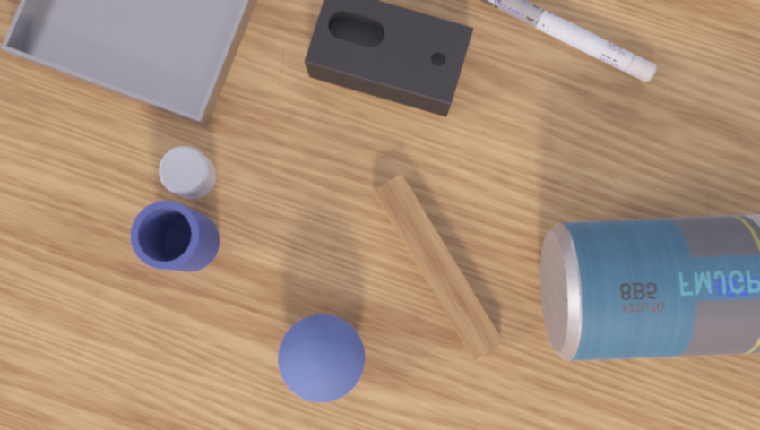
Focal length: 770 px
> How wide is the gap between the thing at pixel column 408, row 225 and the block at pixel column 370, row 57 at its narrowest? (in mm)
approx. 38 mm
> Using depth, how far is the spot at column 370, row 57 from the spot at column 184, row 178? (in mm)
approx. 112 mm
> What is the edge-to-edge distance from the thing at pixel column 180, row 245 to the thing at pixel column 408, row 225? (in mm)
approx. 84 mm
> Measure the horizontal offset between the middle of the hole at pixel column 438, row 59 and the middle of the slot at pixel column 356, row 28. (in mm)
approx. 44 mm
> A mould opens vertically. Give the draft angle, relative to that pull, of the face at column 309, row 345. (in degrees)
approx. 66°
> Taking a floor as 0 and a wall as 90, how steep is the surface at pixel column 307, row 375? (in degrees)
approx. 23°
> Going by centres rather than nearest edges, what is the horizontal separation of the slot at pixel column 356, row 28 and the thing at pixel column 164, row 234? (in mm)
approx. 138 mm
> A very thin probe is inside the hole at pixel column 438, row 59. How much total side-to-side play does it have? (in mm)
approx. 7 mm
